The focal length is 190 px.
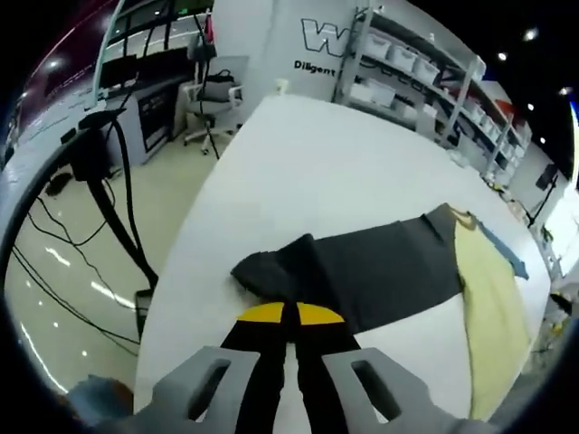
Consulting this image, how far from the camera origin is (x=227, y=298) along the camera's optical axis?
0.480ft

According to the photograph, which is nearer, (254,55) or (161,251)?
(161,251)

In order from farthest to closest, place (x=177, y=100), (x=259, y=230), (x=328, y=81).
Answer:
(x=328, y=81)
(x=177, y=100)
(x=259, y=230)

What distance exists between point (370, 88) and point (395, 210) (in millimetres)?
2154

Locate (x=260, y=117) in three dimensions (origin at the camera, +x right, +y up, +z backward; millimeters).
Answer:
(-89, 268, -464)

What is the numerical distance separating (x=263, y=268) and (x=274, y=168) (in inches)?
7.06

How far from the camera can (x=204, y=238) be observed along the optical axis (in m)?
0.18

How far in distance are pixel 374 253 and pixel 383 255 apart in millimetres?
13

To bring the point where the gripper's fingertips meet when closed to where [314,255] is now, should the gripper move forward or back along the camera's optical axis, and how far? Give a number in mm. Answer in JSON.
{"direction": "forward", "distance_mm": 63}

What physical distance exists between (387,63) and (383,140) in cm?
163.9

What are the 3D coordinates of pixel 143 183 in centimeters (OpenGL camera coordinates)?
(-128.7, 28.0, -126.4)

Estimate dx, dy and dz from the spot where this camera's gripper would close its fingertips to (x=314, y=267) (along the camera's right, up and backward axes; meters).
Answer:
(0.023, 0.002, -0.056)

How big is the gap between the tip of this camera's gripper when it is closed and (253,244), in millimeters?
80

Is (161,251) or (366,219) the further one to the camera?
(161,251)

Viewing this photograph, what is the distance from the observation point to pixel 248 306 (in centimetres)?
14.5

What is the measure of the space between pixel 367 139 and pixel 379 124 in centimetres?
34.2

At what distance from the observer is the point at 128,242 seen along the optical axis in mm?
370

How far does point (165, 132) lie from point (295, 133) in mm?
1936

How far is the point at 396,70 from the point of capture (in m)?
1.75

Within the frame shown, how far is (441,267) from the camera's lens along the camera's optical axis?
0.697 ft

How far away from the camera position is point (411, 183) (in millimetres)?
369

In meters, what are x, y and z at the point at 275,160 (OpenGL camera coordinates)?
(-0.030, 0.094, -0.311)

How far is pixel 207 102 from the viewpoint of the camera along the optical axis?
1.51m

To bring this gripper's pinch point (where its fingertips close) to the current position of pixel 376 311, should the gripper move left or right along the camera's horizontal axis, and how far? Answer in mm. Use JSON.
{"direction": "right", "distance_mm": 85}

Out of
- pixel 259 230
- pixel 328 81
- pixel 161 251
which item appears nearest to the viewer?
pixel 259 230

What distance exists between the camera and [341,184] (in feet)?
0.98

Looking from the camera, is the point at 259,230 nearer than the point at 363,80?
Yes
